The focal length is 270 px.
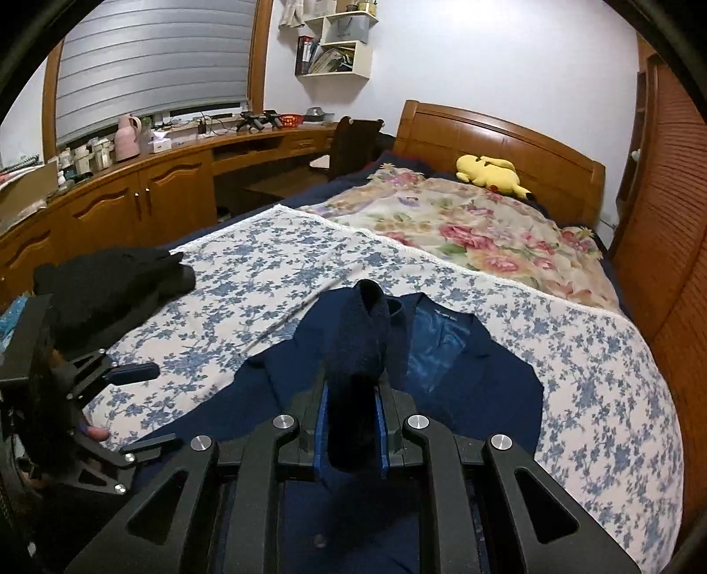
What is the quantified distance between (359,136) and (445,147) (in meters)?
0.53

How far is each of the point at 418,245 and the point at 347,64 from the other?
1688 millimetres

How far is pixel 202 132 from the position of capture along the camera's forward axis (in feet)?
4.03

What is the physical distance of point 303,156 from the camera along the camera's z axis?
5.364 feet

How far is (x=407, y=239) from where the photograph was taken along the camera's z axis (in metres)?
0.78

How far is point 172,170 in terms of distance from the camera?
96.7 centimetres

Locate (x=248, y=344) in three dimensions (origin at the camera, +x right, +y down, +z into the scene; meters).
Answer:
(-0.166, 0.071, 0.421)

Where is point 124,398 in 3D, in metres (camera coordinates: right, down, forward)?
(-0.339, 0.147, 0.288)

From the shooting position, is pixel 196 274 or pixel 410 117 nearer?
pixel 196 274

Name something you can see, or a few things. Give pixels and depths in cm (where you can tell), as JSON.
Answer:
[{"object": "black garment", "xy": [115, 282]}, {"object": "desk", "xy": [155, 185], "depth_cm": 92.1}]

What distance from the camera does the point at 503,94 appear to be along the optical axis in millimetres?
1112

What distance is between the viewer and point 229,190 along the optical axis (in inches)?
54.92

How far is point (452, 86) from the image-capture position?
125.9 centimetres

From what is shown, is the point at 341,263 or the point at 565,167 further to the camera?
the point at 565,167

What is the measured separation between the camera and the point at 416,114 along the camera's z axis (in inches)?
56.95

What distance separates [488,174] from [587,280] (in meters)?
0.82

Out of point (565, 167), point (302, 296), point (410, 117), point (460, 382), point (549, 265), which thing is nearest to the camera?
point (460, 382)

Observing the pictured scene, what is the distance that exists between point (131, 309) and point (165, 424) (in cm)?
25.3
